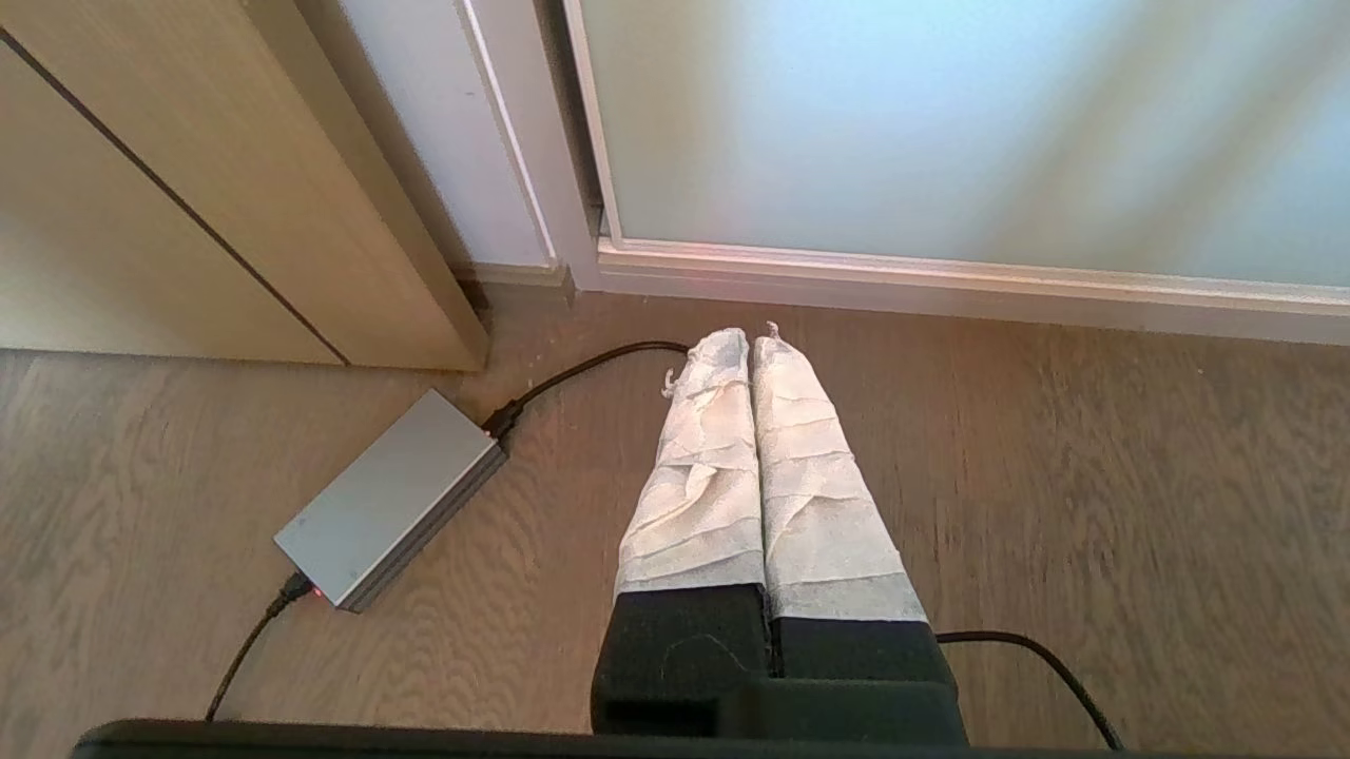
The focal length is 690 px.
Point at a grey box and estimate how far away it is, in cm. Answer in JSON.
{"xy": [384, 498], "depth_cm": 69.1}
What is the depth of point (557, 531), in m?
0.727
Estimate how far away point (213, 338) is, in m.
0.740
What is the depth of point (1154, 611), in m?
0.677
